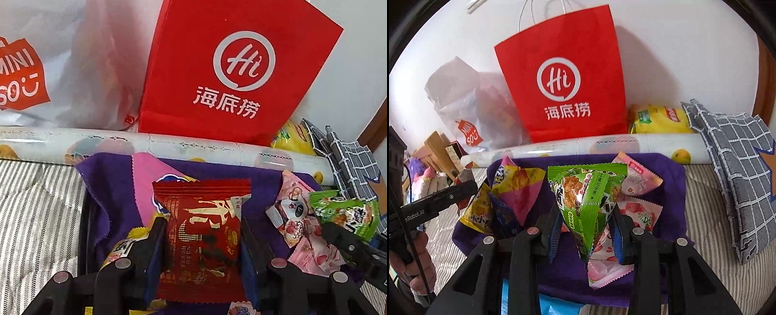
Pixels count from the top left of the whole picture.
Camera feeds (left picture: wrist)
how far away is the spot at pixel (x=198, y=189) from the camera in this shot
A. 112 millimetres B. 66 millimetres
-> A
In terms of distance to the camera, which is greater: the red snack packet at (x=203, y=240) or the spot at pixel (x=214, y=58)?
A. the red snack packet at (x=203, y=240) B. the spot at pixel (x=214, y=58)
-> B
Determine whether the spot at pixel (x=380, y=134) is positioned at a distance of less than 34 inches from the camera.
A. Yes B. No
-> A
